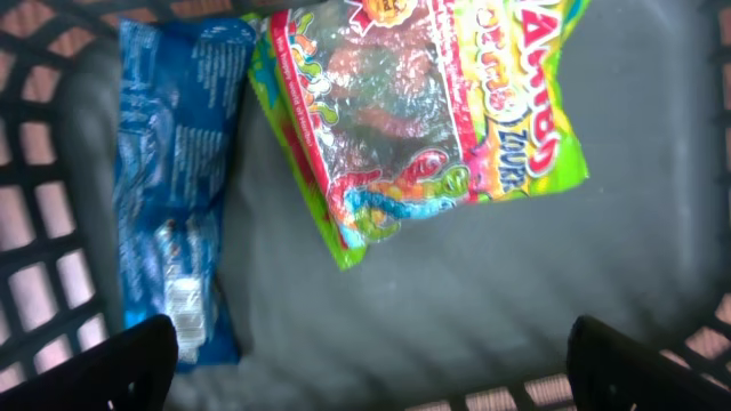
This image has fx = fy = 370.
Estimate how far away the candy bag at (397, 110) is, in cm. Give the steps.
True size ~ 13.0 cm
Edges: (298, 134), (555, 74)
Size in the image = sqrt((555 - 298)**2 + (134 - 74)**2) = 264 px
Depth = focal length * true size / size in the image = 370 * 13.0 / 264 = 18.2 cm
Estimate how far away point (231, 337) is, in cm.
20.7
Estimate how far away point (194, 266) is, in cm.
18.1
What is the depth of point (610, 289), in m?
0.23
